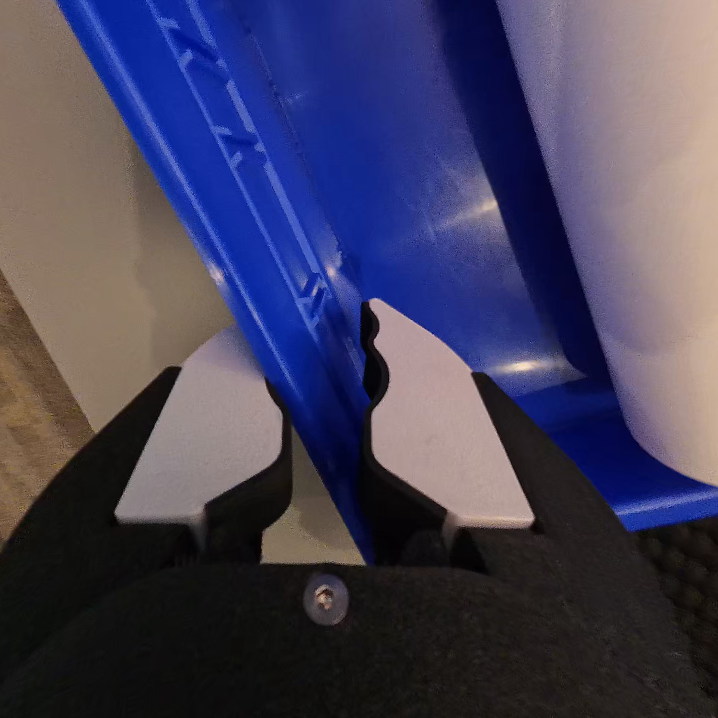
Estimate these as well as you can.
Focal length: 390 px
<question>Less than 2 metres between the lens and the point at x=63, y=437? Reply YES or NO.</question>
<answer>YES</answer>
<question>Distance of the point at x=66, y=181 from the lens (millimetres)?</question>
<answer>roughly 160 millimetres</answer>
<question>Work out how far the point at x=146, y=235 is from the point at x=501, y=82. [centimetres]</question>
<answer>roughly 16.2 centimetres</answer>
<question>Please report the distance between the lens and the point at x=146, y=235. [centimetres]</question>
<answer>roughly 17.1 centimetres</answer>
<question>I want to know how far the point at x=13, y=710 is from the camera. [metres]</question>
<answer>roughly 0.041 metres</answer>
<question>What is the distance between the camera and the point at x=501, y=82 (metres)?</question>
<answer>roughly 0.136 metres</answer>
